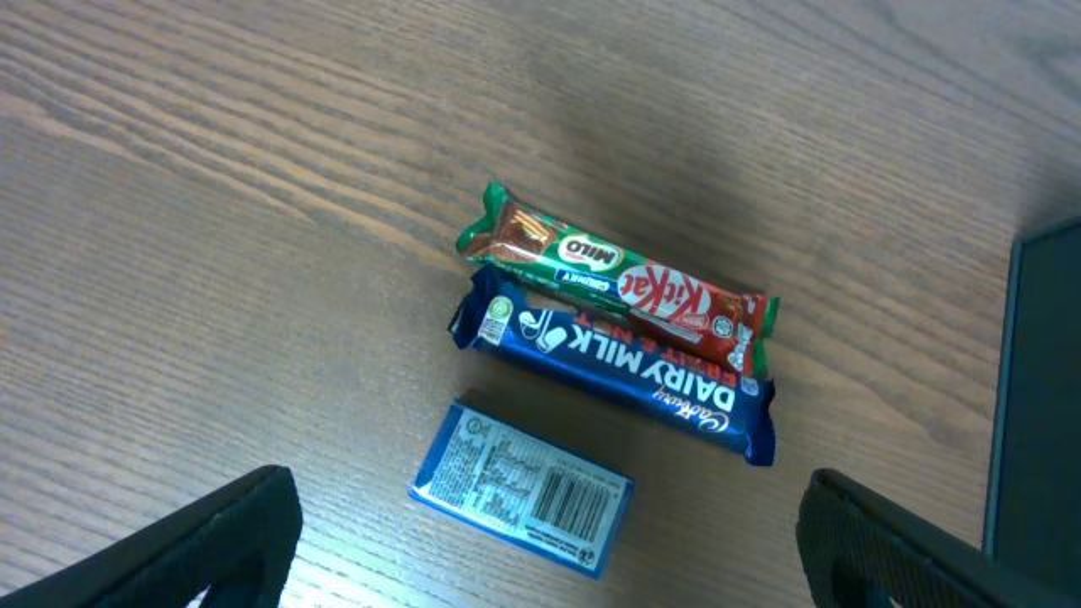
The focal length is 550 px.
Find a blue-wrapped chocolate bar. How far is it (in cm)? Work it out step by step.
Position in the image: (561, 343)
Edges: (463, 302), (772, 426)
Size in pixels = √((772 - 463)² + (426 - 302)²) = 333 px
Real size ≈ 13.7 cm
Depth = focal length × real size / size in pixels = 550 × 13.7 / 333 = 22.6 cm
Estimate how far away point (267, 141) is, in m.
0.247
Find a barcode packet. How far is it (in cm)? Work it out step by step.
Position in the image: (534, 495)
Edges: (431, 448), (617, 531)
Size in pixels = √((617 - 431)² + (531 - 448)²) = 204 px
Real size ≈ 7.5 cm
Depth = focal length × real size / size in pixels = 550 × 7.5 / 204 = 20.2 cm
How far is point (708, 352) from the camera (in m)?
0.232
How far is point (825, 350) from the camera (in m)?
0.256
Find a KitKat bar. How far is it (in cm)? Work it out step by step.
Position in the image: (706, 320)
Edges: (478, 221), (762, 338)
Size in pixels = √((762 - 478)² + (338 - 221)²) = 307 px
Real size ≈ 13.2 cm
Depth = focal length × real size / size in pixels = 550 × 13.2 / 307 = 23.6 cm
